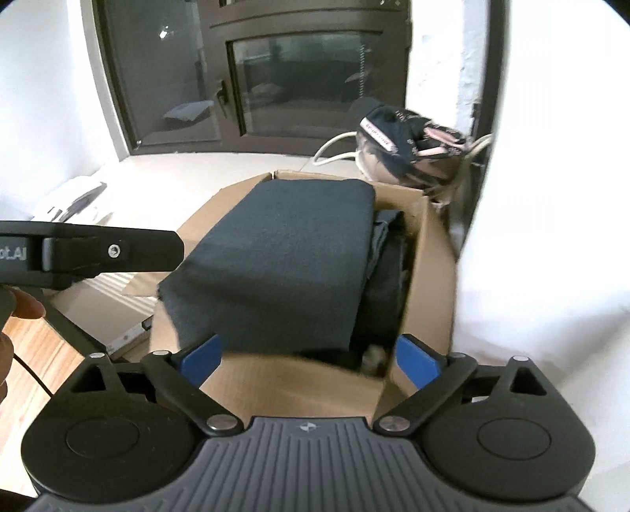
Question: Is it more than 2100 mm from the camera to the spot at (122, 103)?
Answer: no

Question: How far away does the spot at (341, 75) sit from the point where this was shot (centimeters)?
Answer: It's roughly 83.5 cm from the lens.

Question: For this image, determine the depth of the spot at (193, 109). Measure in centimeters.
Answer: The spot at (193, 109) sits about 108.6 cm away.

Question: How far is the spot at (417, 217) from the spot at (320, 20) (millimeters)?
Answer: My estimate is 776 mm.

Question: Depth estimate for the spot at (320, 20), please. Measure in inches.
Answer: Close to 27.2 in.

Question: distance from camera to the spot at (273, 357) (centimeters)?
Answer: I'd estimate 24.3 cm.

